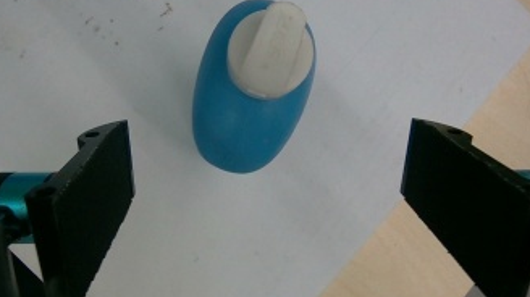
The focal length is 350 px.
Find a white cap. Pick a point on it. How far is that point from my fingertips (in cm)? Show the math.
Where the fingertips would meet: at (258, 137), depth ~ 11.2 cm
White cap: at (270, 42), depth ~ 12.3 cm
Forward = object depth - fingertip depth = 12.3 - 11.2 = 1.1 cm
Right of the fingertips ~ 0.5 cm
Down from the fingertips ~ -3.3 cm
Straight-line distance = sqrt(forward**2 + right**2 + down**2) = sqrt(1.1**2 + 0.5**2 + (-3.3)**2) = 3.5 cm
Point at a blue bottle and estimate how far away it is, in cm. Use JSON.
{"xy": [256, 73], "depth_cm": 12.7}
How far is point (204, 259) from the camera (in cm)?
30.6
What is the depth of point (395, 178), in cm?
32.7
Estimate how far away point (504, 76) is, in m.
0.346
